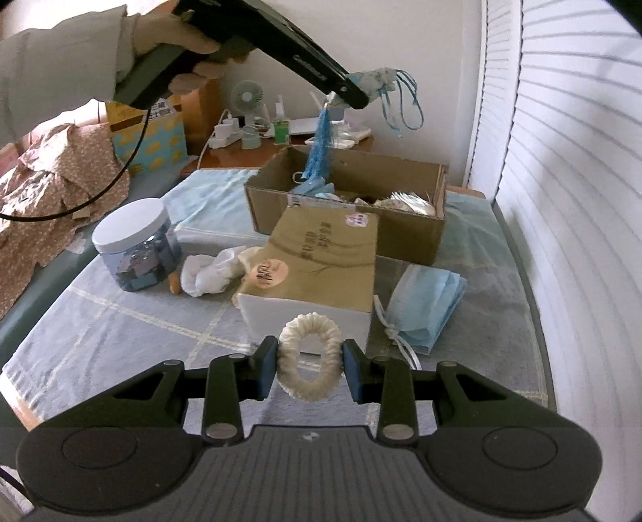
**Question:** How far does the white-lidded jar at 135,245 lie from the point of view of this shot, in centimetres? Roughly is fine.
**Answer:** 28 cm

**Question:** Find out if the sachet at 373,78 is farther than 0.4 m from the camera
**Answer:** no

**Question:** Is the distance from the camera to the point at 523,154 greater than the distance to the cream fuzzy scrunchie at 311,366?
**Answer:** yes

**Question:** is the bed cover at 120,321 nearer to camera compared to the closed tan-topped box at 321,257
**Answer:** no

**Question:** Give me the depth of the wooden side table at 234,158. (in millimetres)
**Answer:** 771 mm

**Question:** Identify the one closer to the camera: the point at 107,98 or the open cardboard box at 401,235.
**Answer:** the point at 107,98

